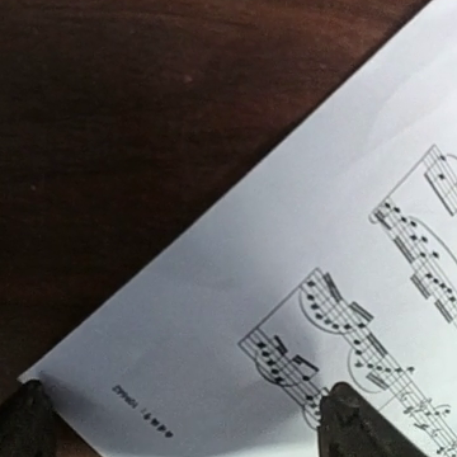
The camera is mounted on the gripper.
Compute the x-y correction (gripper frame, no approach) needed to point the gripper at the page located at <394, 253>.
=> Move 0.052 m right and 0.030 m up.
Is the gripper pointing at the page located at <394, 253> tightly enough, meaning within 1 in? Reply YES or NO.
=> NO
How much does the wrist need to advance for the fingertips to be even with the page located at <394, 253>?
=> 0.021 m from the fingertips.
